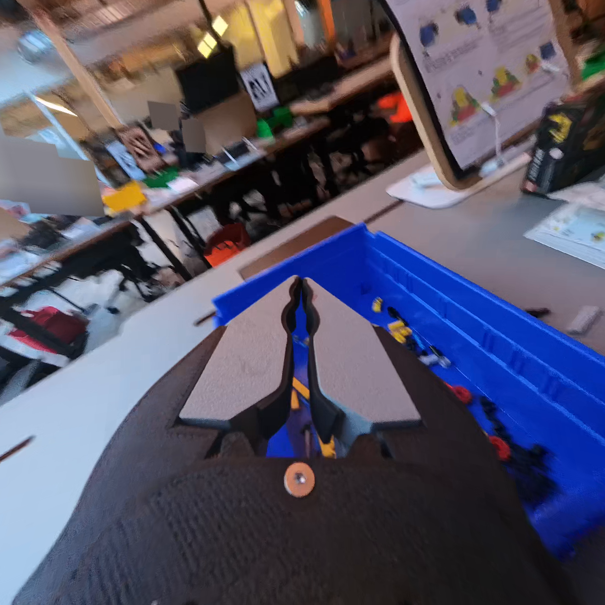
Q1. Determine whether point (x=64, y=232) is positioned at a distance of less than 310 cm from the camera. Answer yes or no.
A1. Yes.

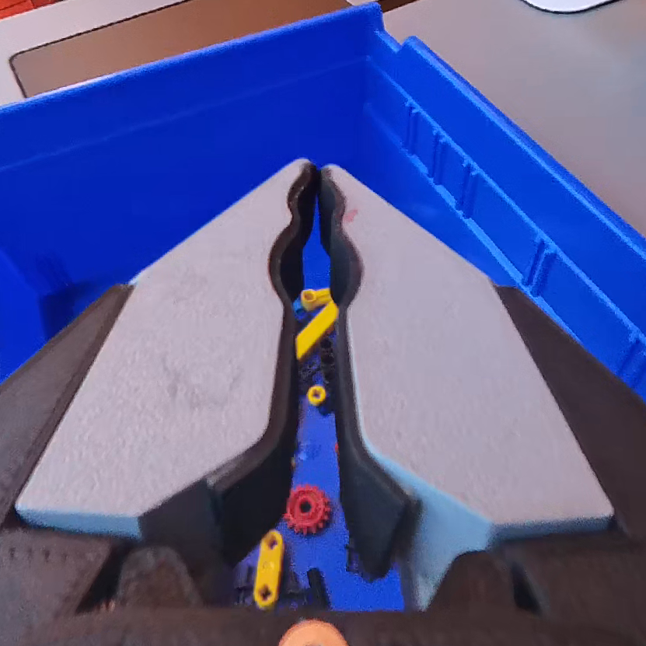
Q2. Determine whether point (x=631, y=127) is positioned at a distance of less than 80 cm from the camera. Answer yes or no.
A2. Yes.

